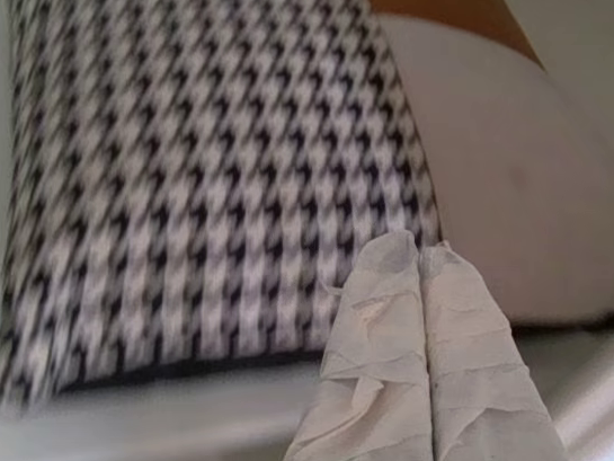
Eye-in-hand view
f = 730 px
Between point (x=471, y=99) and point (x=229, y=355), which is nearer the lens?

point (x=229, y=355)

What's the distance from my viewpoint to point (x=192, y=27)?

51.3 centimeters

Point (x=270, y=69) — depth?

49.3 centimeters

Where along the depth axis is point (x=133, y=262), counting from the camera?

38.3 centimeters

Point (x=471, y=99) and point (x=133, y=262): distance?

27.0 centimeters

